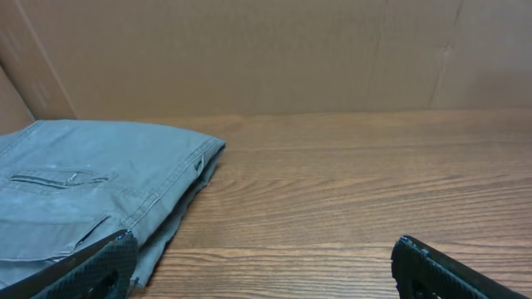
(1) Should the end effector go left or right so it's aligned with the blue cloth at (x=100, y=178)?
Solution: Left.
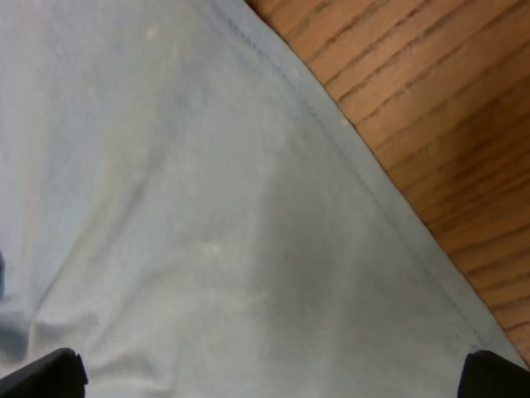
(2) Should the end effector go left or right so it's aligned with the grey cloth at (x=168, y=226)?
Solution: Left.
